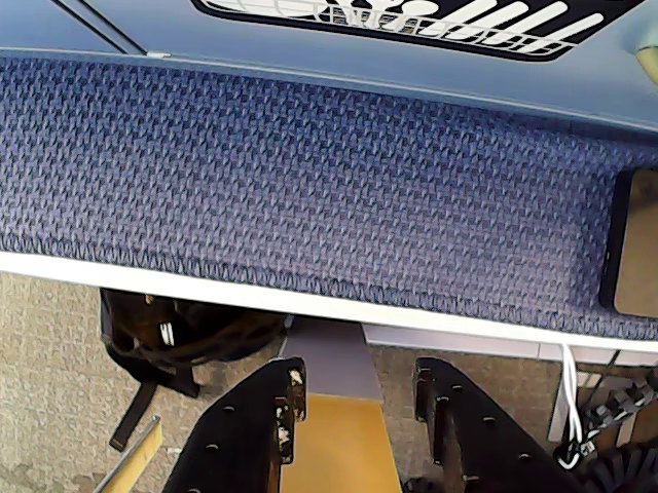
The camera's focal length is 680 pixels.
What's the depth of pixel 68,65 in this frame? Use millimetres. ~301 mm.
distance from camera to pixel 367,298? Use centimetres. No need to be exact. ~31 cm.
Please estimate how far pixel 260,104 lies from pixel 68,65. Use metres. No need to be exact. ~0.09 m.
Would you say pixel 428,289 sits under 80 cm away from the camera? Yes.
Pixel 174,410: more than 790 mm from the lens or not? No.
